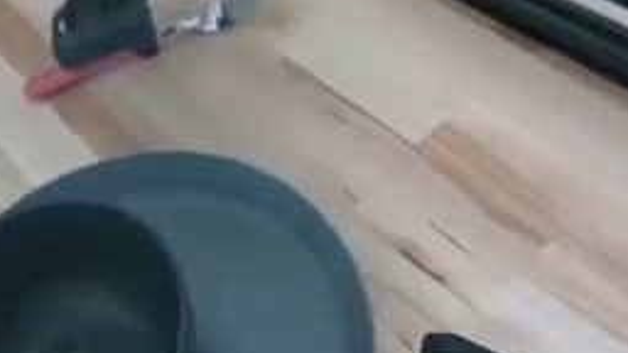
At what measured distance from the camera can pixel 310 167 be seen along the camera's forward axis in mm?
467

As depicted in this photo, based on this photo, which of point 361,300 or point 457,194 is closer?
point 361,300

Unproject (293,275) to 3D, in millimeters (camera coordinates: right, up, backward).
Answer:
(-12, -52, -420)

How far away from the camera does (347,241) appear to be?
1.423ft

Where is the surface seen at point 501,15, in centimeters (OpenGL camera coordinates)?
(10.7, 9.3, -50.0)

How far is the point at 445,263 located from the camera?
41.6cm

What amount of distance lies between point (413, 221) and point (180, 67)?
0.198 metres

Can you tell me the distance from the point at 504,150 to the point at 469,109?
0.034 m

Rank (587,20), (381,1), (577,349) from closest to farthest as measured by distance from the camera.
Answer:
1. (577,349)
2. (587,20)
3. (381,1)

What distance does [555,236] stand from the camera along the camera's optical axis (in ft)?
1.361

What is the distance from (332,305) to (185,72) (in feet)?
0.676

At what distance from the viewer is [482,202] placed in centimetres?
43.4

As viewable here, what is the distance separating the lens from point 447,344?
0.105 meters

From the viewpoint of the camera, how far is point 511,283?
40.5cm

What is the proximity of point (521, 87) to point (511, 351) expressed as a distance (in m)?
0.158

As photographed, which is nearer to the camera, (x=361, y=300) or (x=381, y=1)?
(x=361, y=300)

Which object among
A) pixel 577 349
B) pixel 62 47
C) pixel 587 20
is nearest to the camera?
pixel 577 349

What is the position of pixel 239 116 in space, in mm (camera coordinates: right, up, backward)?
(-48, 37, -499)

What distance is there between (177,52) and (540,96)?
0.757 ft

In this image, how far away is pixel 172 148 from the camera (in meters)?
0.493

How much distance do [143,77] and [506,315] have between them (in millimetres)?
281

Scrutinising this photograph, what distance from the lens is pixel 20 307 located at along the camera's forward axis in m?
0.398

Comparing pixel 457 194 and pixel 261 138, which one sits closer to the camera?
pixel 457 194
